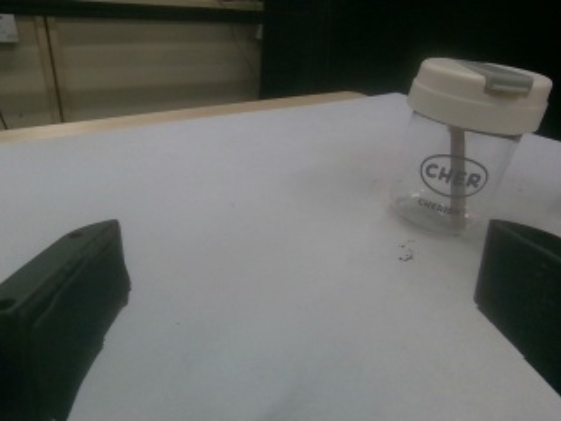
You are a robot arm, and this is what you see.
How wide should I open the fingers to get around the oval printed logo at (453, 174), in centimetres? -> Approximately 3.0 cm
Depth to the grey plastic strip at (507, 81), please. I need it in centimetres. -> Approximately 22.6 cm
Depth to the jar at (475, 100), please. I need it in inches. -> Approximately 9.2 in
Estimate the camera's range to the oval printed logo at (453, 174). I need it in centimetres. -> Approximately 26.2 cm
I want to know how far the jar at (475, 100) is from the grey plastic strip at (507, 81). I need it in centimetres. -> Approximately 1.9 cm
